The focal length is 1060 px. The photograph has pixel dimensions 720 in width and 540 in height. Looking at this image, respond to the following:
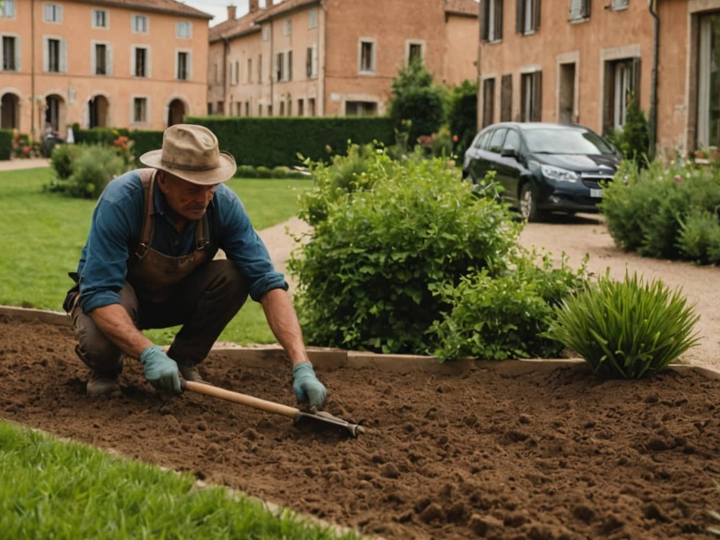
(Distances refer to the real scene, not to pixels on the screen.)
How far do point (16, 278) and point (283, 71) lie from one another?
1918 inches

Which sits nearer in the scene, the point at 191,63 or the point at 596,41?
the point at 596,41

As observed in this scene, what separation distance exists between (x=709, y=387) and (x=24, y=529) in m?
3.25

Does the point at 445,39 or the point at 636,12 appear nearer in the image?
the point at 636,12

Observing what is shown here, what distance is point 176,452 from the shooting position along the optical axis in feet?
13.7

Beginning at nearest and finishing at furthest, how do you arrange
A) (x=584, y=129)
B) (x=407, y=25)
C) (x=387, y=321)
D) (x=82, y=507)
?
(x=82, y=507) < (x=387, y=321) < (x=584, y=129) < (x=407, y=25)

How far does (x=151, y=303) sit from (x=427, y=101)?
33006 mm

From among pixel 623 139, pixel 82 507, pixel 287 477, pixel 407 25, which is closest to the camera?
pixel 82 507

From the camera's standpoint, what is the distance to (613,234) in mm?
13073

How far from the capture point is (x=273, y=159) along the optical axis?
3914 centimetres

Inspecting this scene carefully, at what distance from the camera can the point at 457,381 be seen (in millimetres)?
5525

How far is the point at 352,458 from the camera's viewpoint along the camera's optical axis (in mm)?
4094

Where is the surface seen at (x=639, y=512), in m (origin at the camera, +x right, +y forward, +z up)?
(0.91, 3.50, -0.79)

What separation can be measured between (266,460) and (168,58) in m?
63.1

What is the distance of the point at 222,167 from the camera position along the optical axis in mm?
4893

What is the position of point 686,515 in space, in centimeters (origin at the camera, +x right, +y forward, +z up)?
(106, 350, -80)

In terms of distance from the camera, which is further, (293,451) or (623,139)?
(623,139)

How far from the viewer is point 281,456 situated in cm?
418

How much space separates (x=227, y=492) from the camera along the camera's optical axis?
3540 mm

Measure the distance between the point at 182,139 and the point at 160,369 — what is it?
3.36 ft

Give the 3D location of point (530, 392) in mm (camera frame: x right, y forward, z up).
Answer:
(839, 5256, -599)

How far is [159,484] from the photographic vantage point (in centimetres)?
354

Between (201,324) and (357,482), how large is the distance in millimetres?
1867
